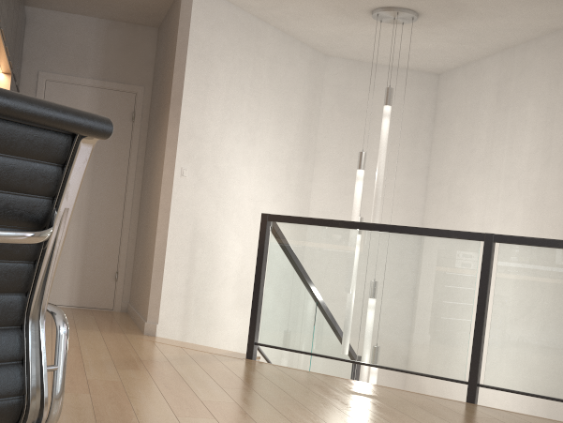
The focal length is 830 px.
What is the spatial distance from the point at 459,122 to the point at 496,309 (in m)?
3.55

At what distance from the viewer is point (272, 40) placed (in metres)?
7.41

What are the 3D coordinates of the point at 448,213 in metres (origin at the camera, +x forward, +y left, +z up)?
(8.08, -1.60, -0.02)

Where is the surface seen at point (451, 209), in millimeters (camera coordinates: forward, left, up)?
(8033, -1620, 15)

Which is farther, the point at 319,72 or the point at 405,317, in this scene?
the point at 319,72

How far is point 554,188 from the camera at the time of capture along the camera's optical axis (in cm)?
645

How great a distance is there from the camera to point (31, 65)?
7.57m

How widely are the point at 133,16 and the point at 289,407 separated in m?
4.59

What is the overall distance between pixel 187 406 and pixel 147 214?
134 inches

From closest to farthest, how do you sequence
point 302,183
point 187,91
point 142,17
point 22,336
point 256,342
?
point 22,336 < point 256,342 < point 187,91 < point 142,17 < point 302,183

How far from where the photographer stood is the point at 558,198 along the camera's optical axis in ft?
20.9

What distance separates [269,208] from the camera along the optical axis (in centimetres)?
759

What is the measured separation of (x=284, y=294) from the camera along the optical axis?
5.57 m

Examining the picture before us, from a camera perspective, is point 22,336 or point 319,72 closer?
point 22,336

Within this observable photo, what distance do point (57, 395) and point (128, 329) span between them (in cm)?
517

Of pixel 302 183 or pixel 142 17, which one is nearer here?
pixel 142 17

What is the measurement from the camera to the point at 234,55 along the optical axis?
22.7ft

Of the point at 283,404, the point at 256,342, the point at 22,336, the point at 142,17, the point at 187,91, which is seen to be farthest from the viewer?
the point at 142,17

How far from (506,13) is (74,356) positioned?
13.2 ft

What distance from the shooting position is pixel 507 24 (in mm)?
6657

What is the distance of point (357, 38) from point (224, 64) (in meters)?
1.42

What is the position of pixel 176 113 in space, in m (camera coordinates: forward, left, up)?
(6.35, 0.80, 0.74)

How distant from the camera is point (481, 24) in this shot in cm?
672
